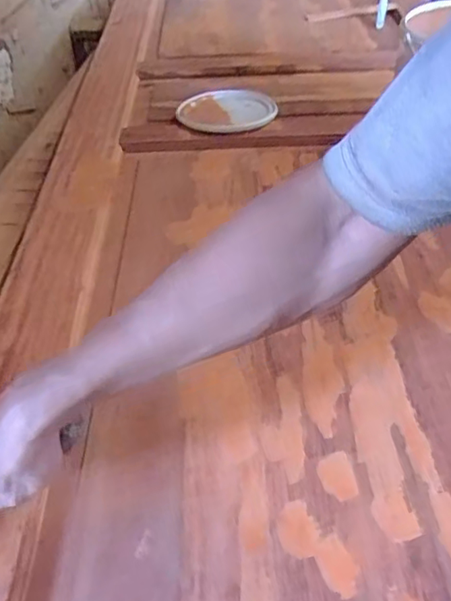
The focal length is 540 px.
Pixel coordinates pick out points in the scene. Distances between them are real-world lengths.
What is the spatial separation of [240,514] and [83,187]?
59.3 cm

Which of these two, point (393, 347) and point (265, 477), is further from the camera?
point (393, 347)

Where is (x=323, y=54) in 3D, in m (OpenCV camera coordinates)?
(0.223, -0.547, 1.274)

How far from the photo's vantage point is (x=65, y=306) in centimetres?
64.3

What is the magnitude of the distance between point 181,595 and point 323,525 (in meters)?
0.13

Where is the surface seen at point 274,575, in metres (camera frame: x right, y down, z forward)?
(0.039, 0.219, 0.407)

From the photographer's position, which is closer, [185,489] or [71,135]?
[185,489]

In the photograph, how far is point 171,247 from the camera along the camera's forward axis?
75.9 centimetres

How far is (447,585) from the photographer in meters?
0.40

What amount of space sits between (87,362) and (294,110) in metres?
0.85

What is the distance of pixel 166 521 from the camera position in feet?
1.46

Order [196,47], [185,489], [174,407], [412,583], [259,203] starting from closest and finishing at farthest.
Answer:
[259,203]
[412,583]
[185,489]
[174,407]
[196,47]

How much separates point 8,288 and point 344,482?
0.48 metres

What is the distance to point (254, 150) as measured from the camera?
0.94 m

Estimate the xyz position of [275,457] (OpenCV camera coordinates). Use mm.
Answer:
(47, 147, 488)

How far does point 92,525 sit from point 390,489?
10.30 inches

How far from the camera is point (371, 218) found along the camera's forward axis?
0.993 feet

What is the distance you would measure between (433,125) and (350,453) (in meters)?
0.32

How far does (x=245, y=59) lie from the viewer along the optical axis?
122.6 centimetres

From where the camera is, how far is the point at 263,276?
12.76 inches

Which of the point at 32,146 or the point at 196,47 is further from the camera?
the point at 196,47

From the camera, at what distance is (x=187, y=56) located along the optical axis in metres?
1.28

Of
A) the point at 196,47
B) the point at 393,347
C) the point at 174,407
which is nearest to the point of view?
the point at 174,407
